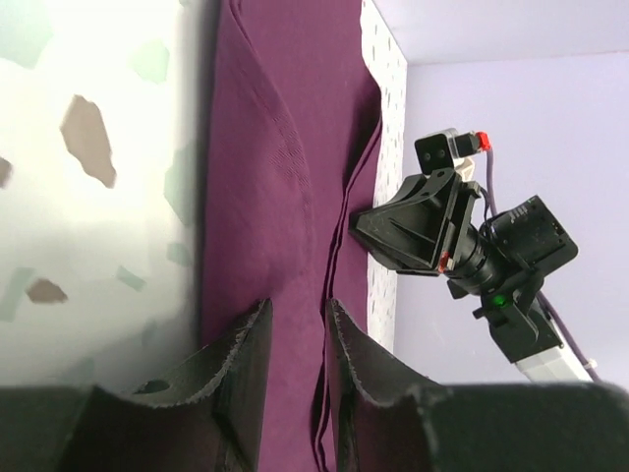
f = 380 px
How far across, left or right, is the purple cloth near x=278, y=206 from the jaws? Answer: 8 mm to the left
How far must the jaws travel forward to reach the level of the purple cloth? Answer: 31 mm
